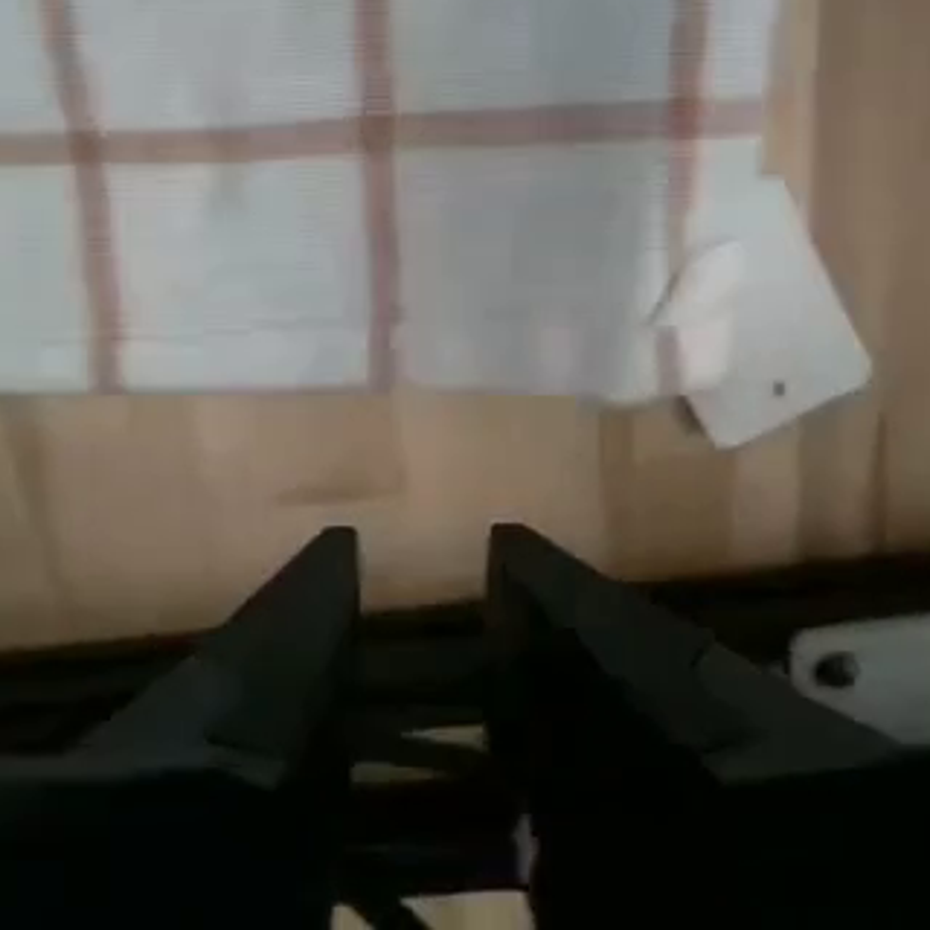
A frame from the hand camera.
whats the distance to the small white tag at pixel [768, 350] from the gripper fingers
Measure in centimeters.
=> 12.2 cm.
